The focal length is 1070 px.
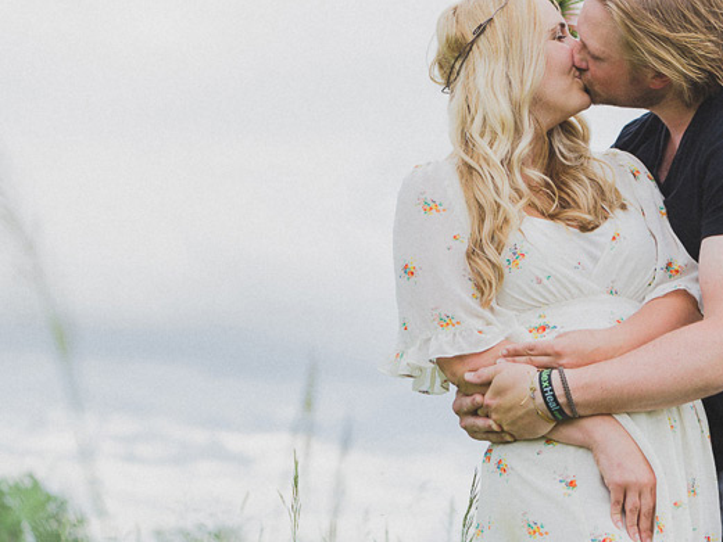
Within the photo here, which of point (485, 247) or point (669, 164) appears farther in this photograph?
point (669, 164)

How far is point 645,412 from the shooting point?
104 inches

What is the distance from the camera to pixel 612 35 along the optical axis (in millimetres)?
3113

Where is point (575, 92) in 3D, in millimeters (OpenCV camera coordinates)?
(623, -522, 3131)

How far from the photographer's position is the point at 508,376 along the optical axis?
260 cm

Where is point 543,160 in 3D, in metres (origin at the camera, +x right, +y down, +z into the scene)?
(0.51, -0.31, 3.03)

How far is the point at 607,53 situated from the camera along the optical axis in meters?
3.12

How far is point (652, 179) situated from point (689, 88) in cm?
28

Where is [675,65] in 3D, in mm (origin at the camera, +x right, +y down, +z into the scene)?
(893, -584, 3059)

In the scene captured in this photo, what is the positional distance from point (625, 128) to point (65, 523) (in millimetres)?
2286

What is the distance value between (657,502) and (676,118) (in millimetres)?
1258

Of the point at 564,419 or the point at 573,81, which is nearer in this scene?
the point at 564,419

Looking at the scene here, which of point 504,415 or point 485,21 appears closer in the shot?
point 504,415

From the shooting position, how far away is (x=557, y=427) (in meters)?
2.62

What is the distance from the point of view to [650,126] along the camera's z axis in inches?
140

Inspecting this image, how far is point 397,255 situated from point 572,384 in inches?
23.7

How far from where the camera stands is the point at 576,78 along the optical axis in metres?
3.15

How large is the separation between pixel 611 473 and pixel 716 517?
0.41 meters

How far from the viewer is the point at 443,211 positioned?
2790mm

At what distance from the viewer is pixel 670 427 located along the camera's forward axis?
8.86 feet

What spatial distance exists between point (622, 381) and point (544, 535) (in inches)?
16.1
